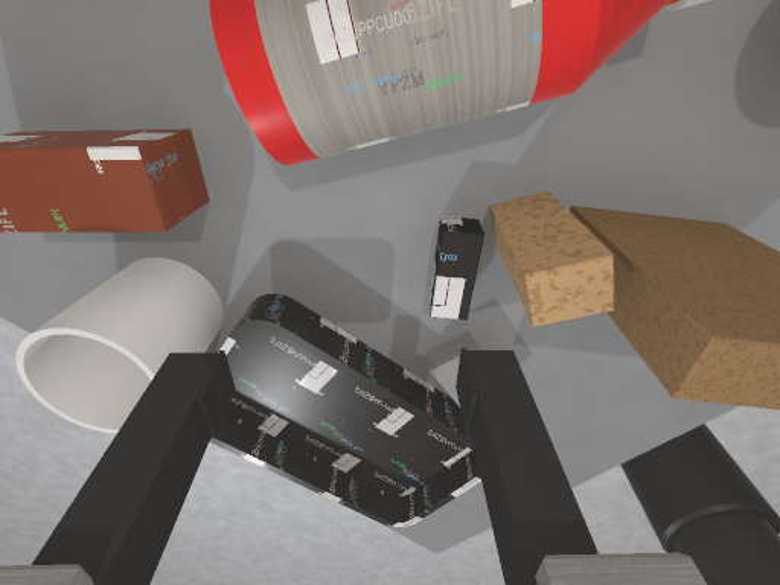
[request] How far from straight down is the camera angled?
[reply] 31°
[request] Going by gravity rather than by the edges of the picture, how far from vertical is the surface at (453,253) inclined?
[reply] 90°
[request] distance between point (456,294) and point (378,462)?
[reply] 7 in
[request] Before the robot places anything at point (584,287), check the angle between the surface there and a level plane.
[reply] 0°
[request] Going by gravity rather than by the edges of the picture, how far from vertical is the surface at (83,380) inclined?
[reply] 1°
